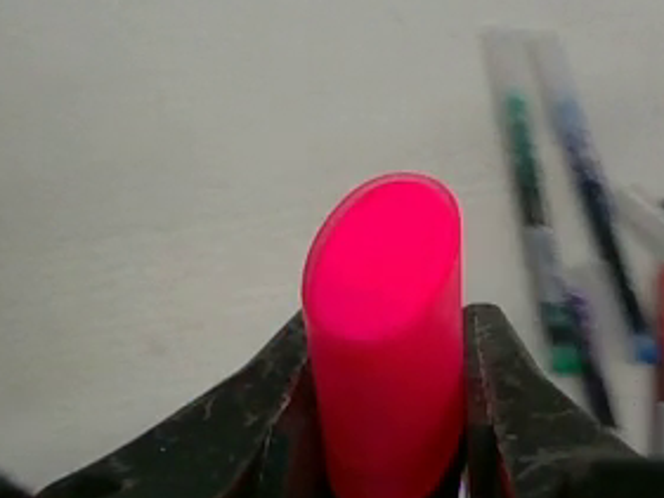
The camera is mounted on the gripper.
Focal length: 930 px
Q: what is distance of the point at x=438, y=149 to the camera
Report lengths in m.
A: Approximately 0.362m.
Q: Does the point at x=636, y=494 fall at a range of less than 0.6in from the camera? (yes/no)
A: No.
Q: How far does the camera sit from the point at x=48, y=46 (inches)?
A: Approximately 13.4in.
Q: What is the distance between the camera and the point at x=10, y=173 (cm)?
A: Approximately 33.1cm.
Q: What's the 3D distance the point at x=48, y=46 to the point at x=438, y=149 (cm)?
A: Approximately 14.7cm.
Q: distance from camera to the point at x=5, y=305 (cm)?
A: Approximately 32.4cm.
